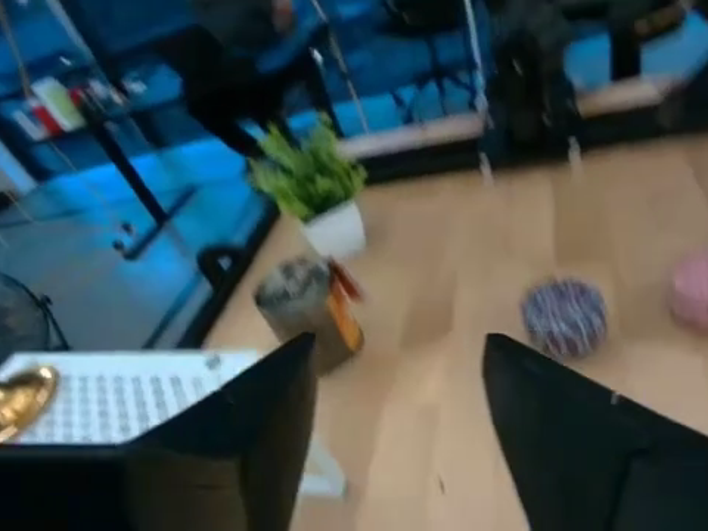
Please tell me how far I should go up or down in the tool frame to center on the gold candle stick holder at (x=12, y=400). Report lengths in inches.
It's 5.0 in down in the gripper's frame.

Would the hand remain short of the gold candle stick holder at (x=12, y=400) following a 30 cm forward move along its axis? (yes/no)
No

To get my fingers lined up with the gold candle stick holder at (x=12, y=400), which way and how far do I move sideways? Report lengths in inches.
Close to 9.1 in left.

